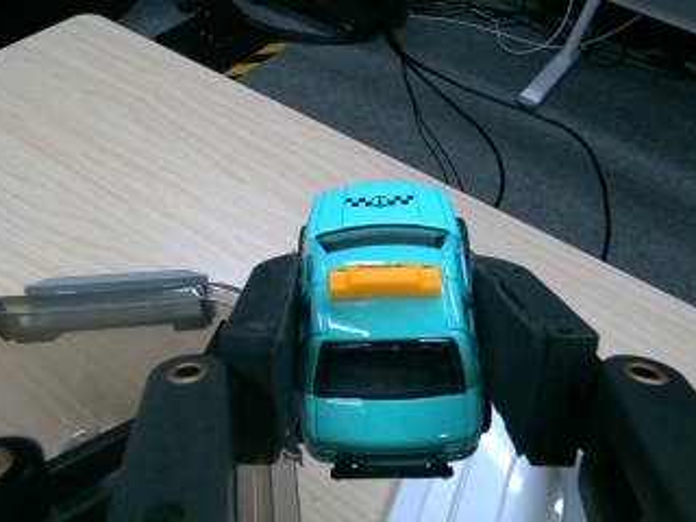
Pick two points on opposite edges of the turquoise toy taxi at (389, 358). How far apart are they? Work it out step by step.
True size ≈ 6.3 cm
Edge pixels: (389, 183), (389, 470)
Apparent size = 470 − 183 = 287 px
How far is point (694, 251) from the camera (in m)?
1.274
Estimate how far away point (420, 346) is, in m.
0.086
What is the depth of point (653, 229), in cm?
130.7
